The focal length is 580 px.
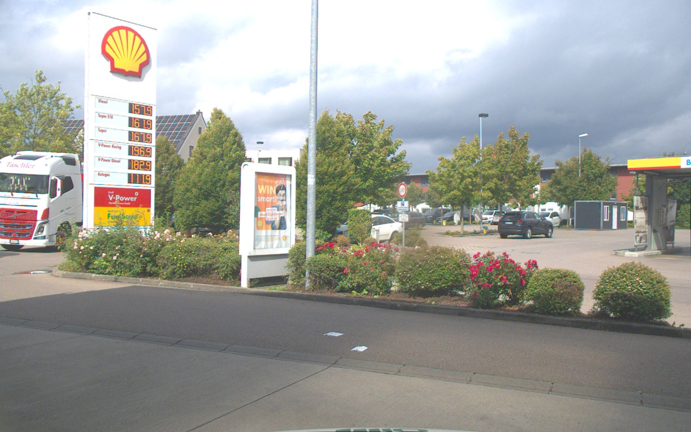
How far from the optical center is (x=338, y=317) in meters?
9.02

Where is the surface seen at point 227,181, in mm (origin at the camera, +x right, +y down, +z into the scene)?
(-6849, -1634, 32129)

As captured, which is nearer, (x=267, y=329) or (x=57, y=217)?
(x=267, y=329)

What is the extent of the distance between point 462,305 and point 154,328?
4.86 meters

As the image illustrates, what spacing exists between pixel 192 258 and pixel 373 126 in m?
21.1

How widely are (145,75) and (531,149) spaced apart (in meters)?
31.5

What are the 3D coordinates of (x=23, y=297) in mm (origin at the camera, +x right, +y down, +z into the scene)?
(-6346, 1577, 11269)

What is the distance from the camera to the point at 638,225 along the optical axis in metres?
23.6

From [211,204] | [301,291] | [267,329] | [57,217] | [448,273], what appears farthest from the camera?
[211,204]

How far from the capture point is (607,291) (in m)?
8.61

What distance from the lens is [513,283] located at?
367 inches

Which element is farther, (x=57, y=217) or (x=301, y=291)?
(x=57, y=217)

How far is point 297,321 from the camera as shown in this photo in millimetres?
8656

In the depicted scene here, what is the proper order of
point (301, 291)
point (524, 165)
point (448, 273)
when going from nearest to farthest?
point (448, 273) < point (301, 291) < point (524, 165)

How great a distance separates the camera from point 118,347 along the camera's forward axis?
7162mm

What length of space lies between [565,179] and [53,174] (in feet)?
137

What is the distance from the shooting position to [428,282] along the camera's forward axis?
10.2m

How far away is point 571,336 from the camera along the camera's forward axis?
769 centimetres

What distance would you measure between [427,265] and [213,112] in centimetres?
2611

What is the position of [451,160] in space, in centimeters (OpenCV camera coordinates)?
(666, -331, 3853)

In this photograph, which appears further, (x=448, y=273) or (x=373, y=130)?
(x=373, y=130)

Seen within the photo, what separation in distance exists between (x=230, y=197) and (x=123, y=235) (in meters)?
17.0

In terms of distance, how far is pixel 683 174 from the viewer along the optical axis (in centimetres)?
2456
